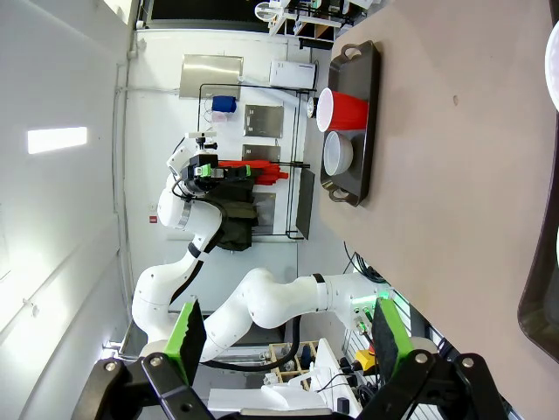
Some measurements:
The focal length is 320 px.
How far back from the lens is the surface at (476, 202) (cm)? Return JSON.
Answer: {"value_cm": 37.7}
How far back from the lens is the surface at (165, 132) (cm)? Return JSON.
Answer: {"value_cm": 435.1}
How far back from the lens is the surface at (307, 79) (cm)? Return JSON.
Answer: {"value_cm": 435.4}
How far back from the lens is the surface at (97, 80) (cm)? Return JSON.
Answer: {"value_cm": 329.9}
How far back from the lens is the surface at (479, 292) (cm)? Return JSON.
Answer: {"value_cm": 37.0}
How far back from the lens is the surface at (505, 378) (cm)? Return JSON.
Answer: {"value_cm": 29.2}
